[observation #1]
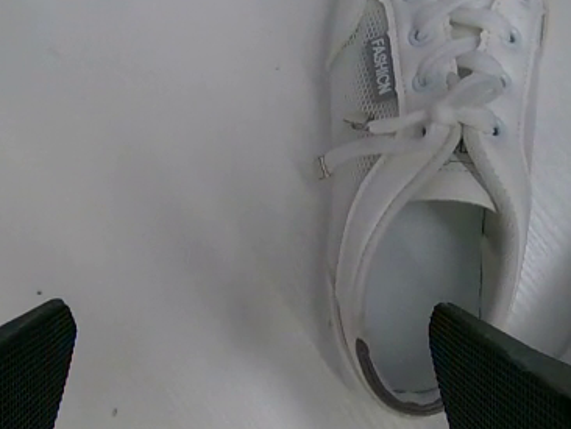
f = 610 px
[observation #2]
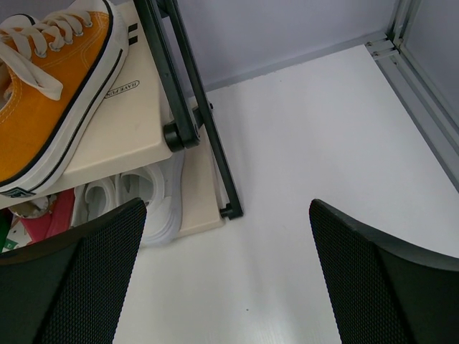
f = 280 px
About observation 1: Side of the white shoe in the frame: right.
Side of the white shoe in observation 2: left.
